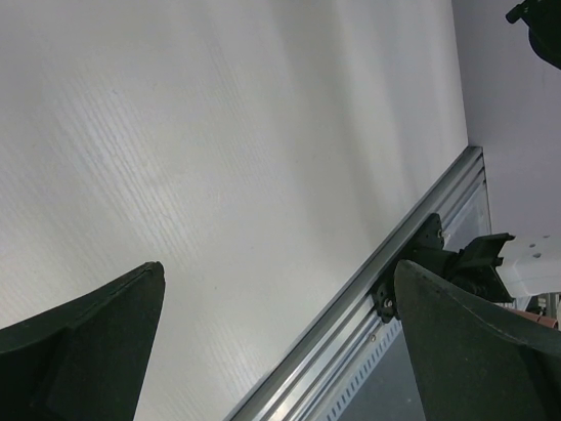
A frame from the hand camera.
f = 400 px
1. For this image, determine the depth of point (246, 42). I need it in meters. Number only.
0.358
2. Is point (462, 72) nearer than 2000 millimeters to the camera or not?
Yes
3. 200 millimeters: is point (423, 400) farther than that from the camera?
No
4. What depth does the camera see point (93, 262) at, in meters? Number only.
0.285
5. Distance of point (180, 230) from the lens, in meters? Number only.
0.333
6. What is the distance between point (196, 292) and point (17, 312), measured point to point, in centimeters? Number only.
13.6
